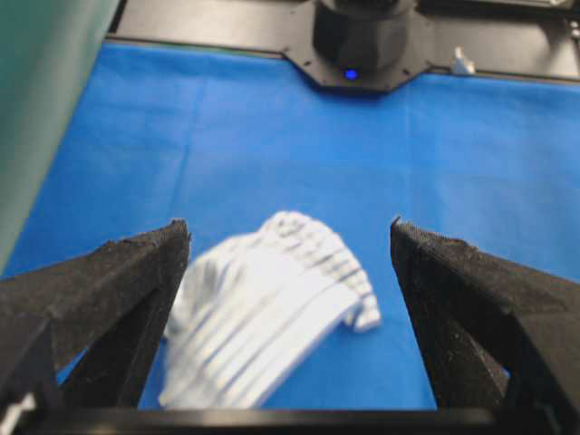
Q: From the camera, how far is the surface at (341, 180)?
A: 27.2 inches.
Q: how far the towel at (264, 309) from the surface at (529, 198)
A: 13.8 inches.
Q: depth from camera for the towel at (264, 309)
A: 21.8 inches.
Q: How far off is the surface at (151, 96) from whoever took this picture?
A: 30.6 inches.
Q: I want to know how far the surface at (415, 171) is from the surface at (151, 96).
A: 14.2 inches.
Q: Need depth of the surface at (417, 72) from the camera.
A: 30.9 inches.
